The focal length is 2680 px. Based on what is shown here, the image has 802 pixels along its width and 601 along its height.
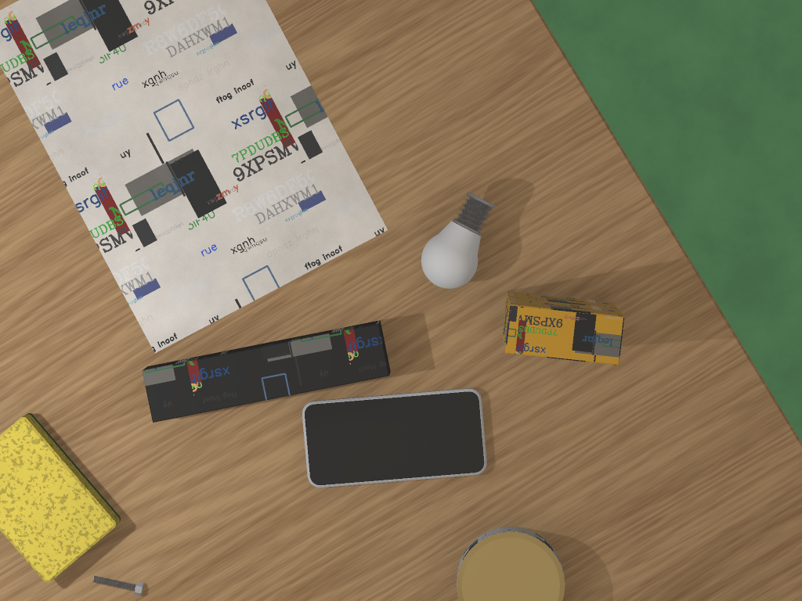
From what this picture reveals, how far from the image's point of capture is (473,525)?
213.4 centimetres

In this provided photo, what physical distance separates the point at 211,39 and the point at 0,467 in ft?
1.234

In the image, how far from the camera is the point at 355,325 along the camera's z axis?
2.124m

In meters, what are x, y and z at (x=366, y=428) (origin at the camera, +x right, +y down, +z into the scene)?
(-0.028, 0.101, 2.123)

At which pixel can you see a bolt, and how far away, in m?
(121, 584), 2.137 m

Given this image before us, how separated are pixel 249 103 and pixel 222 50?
4.7 cm

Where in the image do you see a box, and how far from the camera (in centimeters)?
[562, 328], 195.9 centimeters

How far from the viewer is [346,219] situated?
2.121 metres

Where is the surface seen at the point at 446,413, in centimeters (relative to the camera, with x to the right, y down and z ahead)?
(3.6, 9.0, 212.1)

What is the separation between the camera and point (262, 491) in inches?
84.12

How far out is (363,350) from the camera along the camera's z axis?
2.089 metres

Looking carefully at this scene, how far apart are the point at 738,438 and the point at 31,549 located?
566 millimetres

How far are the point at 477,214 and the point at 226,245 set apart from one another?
0.202 meters

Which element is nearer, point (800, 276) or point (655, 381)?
point (655, 381)

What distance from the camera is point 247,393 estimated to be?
6.867ft

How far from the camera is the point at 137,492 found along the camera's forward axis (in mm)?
2139

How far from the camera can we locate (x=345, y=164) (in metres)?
2.118

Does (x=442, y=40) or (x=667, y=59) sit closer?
(x=442, y=40)
